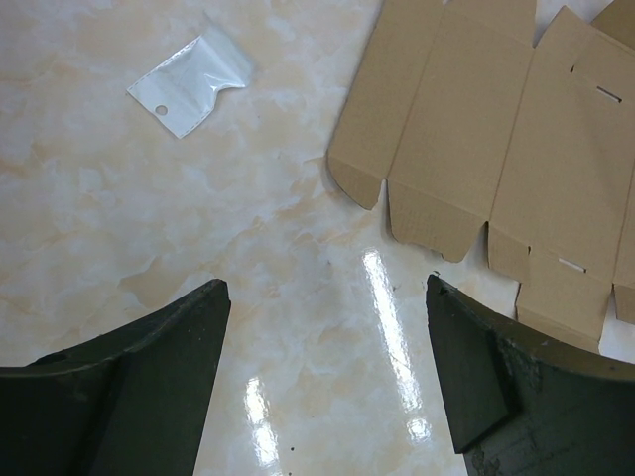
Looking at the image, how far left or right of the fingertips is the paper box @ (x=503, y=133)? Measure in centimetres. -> Right 15.4 cm.
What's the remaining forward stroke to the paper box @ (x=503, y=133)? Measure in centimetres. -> ~20.6 cm.
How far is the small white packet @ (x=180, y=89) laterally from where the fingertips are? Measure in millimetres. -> Left 102 mm.
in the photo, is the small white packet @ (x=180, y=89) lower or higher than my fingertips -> Higher.
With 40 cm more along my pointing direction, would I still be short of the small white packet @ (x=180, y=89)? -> No.
